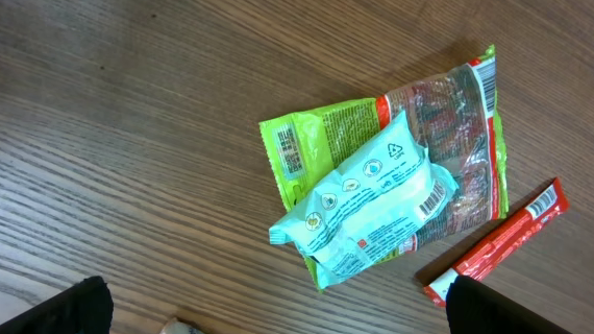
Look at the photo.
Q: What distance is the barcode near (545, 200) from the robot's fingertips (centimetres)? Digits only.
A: 30.7
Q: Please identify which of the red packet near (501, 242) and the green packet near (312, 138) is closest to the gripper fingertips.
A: green packet
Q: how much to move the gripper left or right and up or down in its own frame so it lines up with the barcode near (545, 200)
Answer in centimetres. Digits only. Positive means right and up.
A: 23.2, -7.7
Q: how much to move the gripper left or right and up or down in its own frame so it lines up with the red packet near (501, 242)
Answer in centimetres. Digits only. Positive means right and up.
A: 19.1, -10.8
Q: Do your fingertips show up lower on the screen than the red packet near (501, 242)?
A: yes
